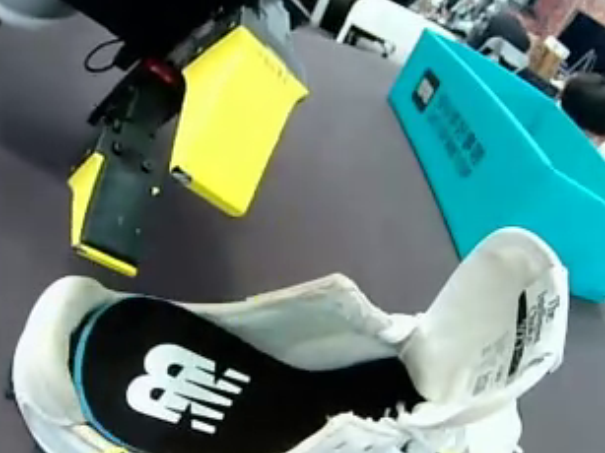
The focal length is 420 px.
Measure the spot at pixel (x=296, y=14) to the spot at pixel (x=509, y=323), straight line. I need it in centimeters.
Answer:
About 14.2 cm, straight-line.
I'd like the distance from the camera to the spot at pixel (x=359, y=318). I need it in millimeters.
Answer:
That's 165 mm.
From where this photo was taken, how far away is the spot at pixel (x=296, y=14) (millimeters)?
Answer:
Somewhere near 151 mm.
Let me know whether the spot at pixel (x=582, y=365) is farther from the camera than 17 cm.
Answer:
yes
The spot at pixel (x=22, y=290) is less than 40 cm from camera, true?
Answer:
yes
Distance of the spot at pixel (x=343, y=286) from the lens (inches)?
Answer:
Maybe 6.2 in.
